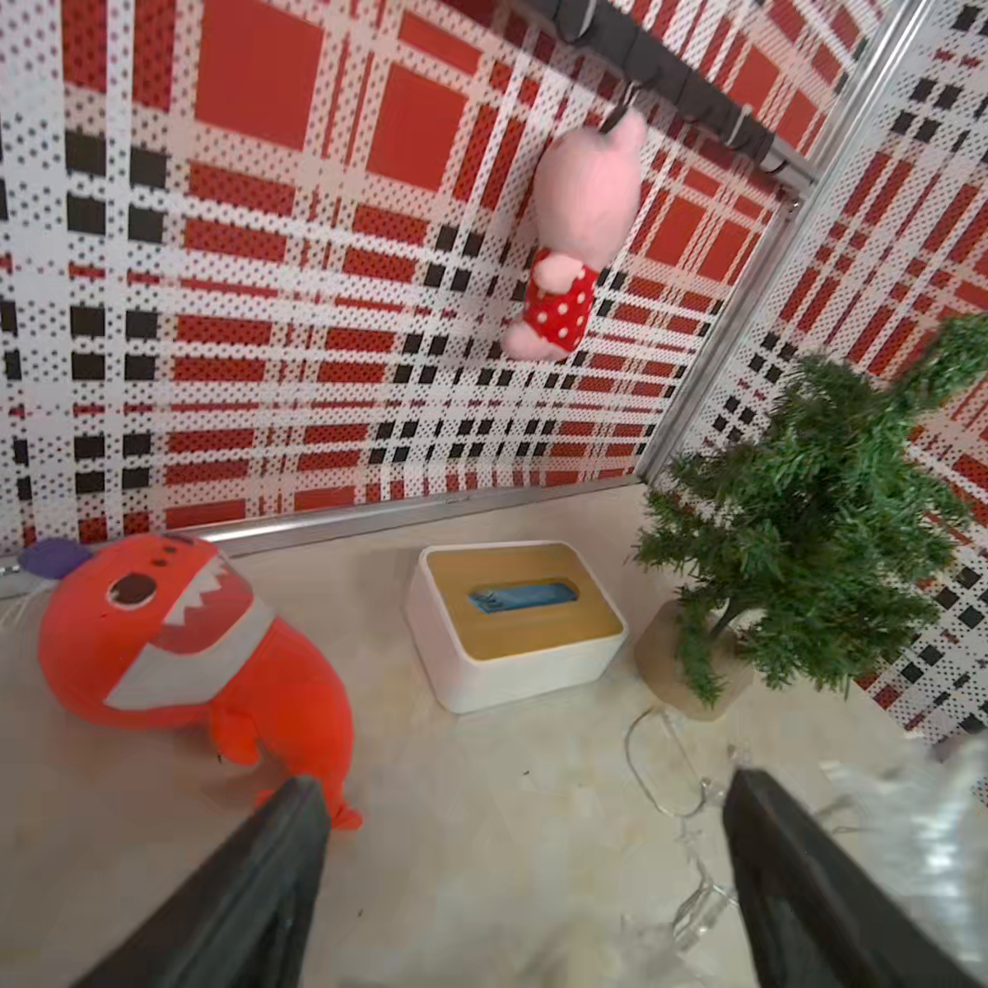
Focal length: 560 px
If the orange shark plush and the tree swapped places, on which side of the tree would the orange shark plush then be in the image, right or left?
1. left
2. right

2

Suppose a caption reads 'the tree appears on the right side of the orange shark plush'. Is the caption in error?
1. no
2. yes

1

